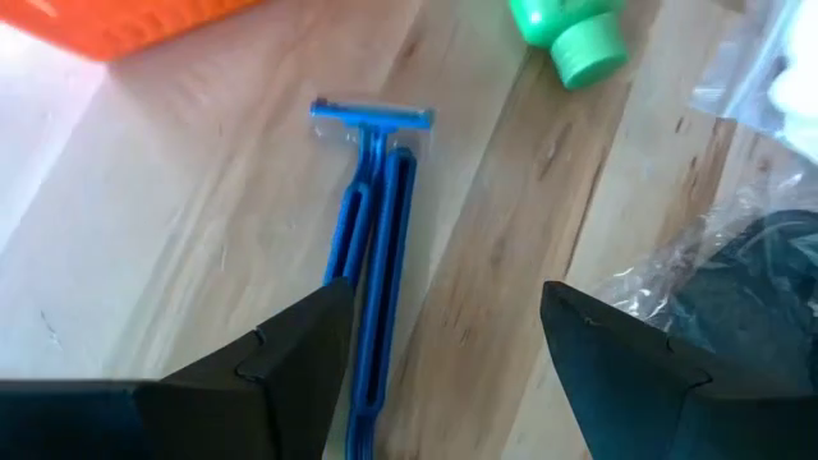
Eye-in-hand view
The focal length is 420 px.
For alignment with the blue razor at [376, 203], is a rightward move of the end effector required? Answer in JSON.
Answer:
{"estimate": false}
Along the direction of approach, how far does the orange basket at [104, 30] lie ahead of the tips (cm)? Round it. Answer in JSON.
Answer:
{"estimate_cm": 4}
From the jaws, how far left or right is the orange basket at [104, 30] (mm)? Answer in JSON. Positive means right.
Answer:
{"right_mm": -105}
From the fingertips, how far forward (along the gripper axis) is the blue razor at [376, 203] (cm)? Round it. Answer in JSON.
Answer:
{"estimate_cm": 4}
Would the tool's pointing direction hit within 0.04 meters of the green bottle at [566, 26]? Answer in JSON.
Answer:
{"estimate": false}
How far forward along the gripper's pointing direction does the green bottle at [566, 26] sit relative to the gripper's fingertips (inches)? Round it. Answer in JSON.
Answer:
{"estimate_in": 2}
